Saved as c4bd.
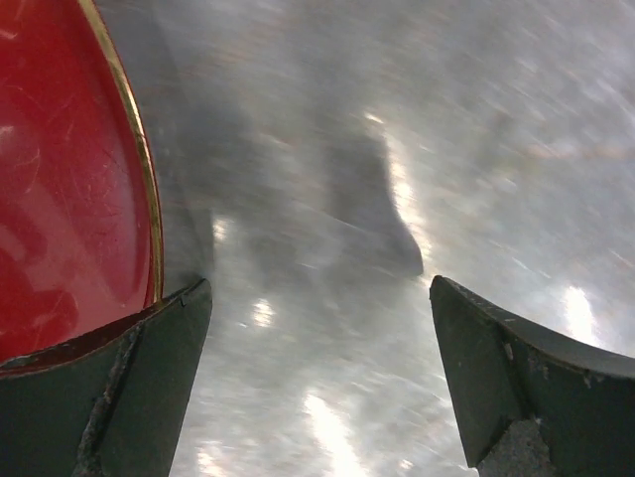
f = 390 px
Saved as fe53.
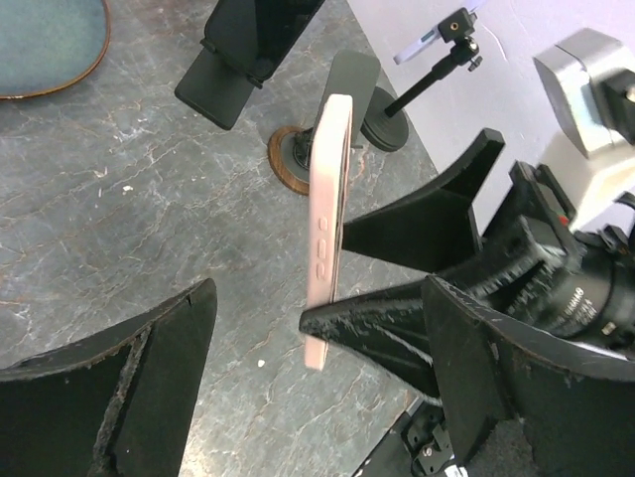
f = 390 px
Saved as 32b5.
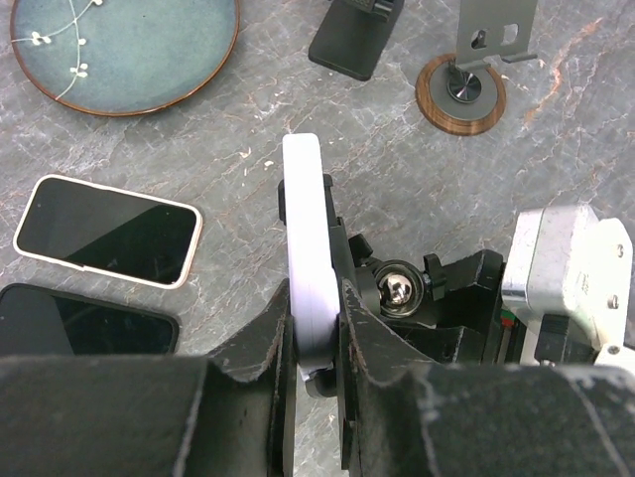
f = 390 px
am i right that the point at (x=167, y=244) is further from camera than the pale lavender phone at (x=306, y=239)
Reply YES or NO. YES.
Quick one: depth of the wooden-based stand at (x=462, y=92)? About 15.2 in.
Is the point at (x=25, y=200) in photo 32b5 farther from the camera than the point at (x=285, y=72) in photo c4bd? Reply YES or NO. YES.
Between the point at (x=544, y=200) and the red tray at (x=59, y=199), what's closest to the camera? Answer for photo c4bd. The red tray at (x=59, y=199).
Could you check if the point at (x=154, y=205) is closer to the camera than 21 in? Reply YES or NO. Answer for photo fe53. YES.
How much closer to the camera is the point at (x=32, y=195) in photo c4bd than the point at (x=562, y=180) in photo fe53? 2.0 in.
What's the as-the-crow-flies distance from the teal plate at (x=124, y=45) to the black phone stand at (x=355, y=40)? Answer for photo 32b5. About 9.1 in.
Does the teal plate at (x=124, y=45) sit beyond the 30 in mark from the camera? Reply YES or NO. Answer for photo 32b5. NO.
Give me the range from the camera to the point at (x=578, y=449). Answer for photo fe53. About 2.4 in.
